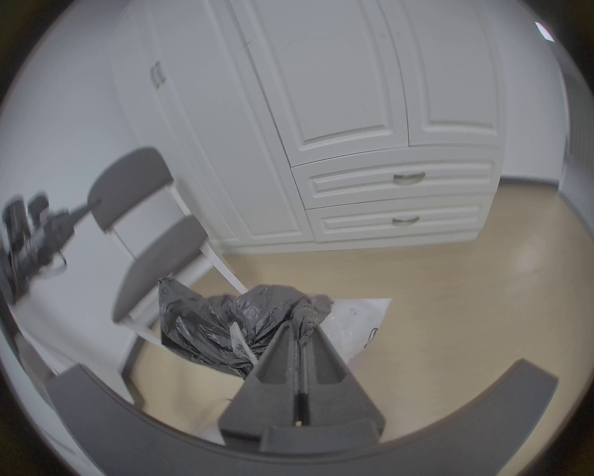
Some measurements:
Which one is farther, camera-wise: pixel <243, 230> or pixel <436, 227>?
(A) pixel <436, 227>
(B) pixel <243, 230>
B
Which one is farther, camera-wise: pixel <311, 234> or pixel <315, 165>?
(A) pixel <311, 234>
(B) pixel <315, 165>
A
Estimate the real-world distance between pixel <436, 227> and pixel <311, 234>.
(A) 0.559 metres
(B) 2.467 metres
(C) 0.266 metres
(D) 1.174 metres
A
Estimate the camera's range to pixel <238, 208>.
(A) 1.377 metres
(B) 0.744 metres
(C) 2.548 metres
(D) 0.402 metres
B
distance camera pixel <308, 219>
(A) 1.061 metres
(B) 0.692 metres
B
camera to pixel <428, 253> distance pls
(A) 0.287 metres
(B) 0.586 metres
B
